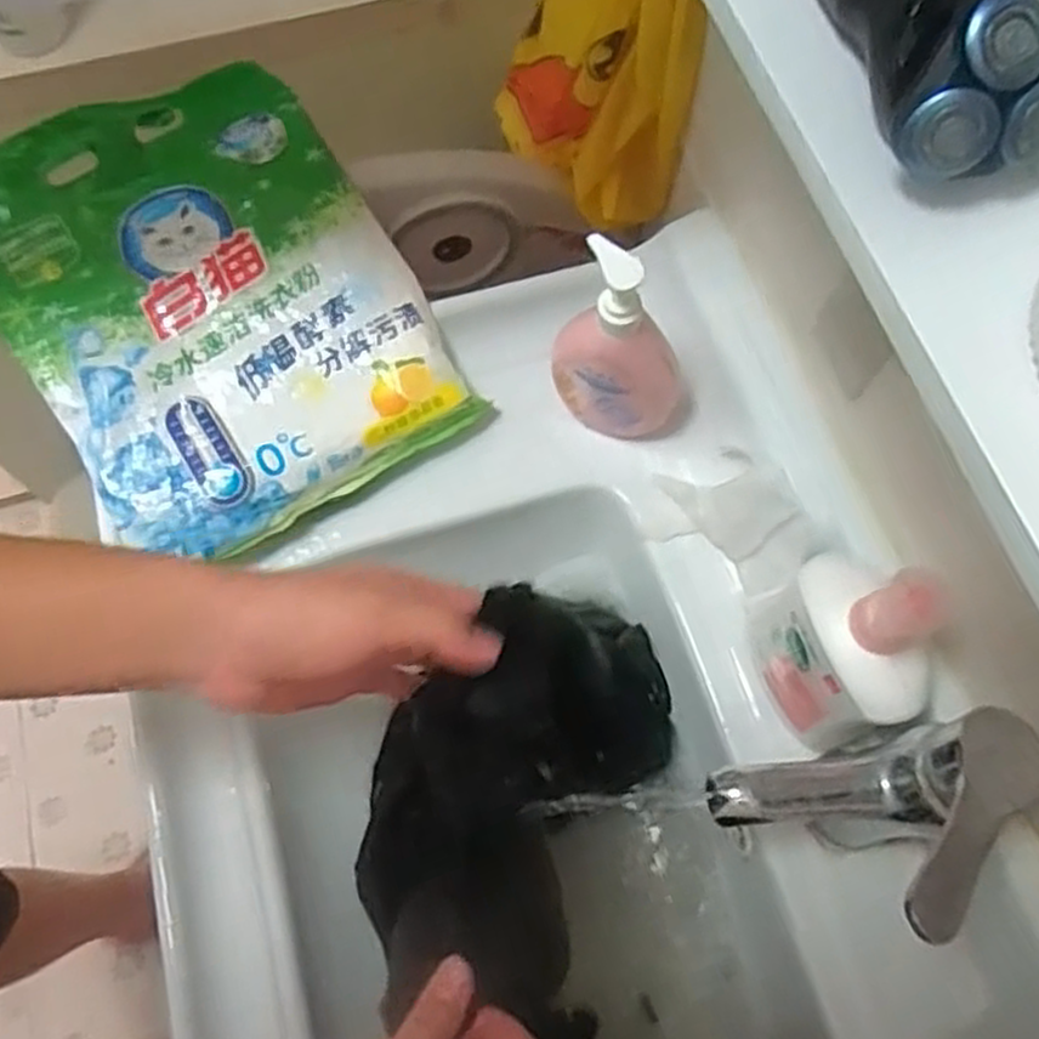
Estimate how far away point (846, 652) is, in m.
0.492
